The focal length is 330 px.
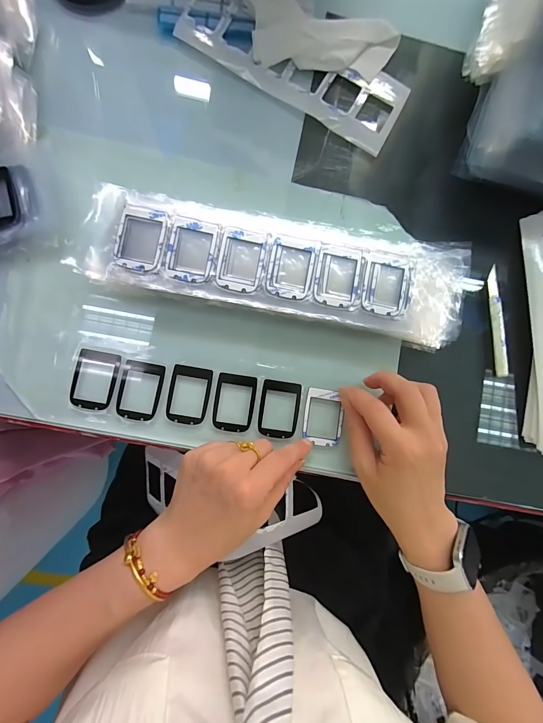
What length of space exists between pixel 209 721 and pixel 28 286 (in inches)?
13.71

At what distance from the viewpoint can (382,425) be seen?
261 millimetres

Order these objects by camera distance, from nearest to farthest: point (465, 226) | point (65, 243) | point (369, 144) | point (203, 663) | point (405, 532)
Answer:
point (203, 663) → point (405, 532) → point (65, 243) → point (369, 144) → point (465, 226)

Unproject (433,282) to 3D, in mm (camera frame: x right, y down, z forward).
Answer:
(138, -67, 282)

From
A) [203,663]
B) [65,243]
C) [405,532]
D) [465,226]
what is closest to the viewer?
[203,663]

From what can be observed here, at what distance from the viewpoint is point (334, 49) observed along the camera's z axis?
33.4cm

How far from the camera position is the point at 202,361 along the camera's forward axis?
0.302 metres

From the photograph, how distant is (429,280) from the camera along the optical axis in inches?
11.10

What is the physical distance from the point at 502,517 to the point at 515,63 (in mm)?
696

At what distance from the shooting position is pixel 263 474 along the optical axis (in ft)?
0.797

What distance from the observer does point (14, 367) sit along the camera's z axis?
0.972 ft

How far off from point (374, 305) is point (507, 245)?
0.188 meters

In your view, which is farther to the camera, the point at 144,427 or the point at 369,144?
the point at 369,144

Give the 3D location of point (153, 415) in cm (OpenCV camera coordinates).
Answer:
(-10.6, 4.8, 29.6)

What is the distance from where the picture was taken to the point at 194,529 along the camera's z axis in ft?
0.810

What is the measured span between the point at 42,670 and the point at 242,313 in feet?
1.017

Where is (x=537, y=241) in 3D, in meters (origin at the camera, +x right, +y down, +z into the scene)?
(0.261, -0.118, 0.325)

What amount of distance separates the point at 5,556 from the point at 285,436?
0.490 m

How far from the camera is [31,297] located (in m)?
0.304

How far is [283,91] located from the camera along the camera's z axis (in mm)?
338

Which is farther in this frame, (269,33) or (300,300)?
(269,33)

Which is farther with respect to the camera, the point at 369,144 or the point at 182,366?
the point at 369,144

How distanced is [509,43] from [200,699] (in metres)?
0.562
